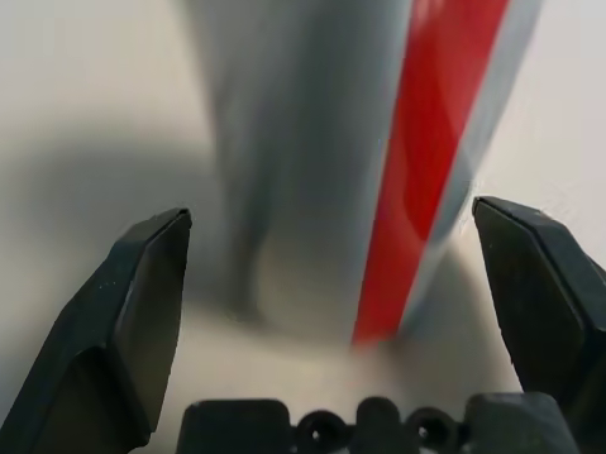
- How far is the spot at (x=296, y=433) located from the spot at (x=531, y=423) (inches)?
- About 1.2 inches.
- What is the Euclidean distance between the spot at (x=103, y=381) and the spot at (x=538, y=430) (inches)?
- Around 2.4 inches.
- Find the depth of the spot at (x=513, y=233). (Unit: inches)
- Roughly 4.1 inches.
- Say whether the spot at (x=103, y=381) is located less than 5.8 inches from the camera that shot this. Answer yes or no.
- Yes.
